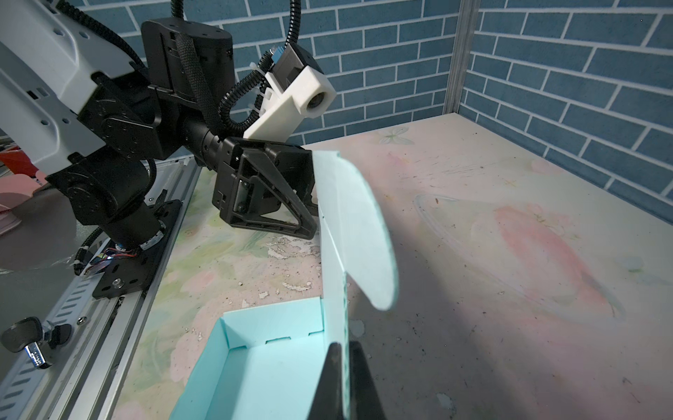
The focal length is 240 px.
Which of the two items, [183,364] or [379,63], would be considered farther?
[379,63]

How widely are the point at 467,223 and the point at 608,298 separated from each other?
0.548 feet

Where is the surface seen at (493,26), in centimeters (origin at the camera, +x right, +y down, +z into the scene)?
(36.0, -43.2, 56.4)

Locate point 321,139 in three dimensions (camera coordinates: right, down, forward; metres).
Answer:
(-0.061, -0.223, 0.703)

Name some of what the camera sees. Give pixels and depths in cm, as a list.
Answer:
- paper box [269, 378]: 23.3 cm

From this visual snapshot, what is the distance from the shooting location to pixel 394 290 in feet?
0.211

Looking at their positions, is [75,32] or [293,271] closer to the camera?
[75,32]

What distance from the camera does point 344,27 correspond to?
1.831 ft

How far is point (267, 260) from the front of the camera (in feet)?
1.151

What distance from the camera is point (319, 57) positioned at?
0.579 meters

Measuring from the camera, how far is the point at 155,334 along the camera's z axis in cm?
28.5

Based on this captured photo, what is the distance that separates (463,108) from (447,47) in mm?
163

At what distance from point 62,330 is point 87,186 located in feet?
0.554

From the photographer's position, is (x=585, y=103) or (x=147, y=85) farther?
(x=585, y=103)

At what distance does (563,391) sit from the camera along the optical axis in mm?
210

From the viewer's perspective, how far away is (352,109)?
67.7cm

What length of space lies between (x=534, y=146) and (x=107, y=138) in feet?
2.411

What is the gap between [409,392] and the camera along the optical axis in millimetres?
220
